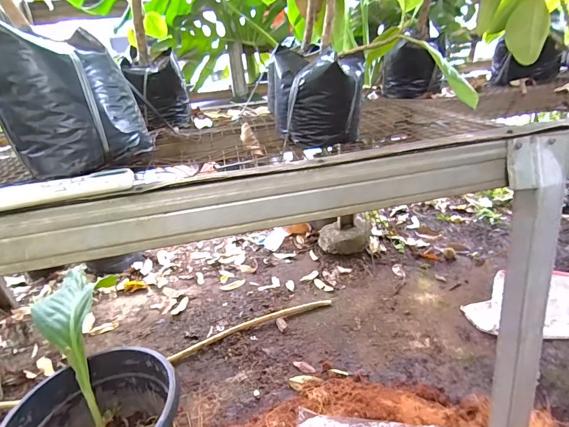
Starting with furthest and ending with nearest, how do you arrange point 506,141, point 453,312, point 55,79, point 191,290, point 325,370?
point 191,290 → point 453,312 → point 325,370 → point 506,141 → point 55,79

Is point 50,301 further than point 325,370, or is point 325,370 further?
point 325,370

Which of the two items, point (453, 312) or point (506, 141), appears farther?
point (453, 312)

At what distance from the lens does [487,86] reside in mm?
1147

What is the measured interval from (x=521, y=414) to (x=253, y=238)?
1.307m

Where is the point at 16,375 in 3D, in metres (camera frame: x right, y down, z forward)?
(-0.835, 0.504, 1.086)

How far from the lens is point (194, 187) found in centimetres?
45.6

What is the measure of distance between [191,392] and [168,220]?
0.745m

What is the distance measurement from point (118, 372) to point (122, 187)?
0.603 meters

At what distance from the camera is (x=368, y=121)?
76.5cm

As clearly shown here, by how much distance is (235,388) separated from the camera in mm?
999

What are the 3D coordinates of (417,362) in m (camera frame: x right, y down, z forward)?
(0.388, 0.438, 1.023)

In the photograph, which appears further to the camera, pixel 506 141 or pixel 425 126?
pixel 425 126

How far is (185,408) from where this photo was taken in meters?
0.954

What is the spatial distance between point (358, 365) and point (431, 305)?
389 mm

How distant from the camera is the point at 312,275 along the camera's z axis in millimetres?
1455

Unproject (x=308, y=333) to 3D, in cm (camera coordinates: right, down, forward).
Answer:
(8.0, 40.7, 118.0)

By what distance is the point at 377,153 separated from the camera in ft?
1.621

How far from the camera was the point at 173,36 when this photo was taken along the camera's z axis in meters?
1.373

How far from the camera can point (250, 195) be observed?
1.541 feet

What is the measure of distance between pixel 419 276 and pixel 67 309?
1.209 meters

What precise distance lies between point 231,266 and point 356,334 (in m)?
0.668

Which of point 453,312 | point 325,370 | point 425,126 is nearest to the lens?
point 425,126
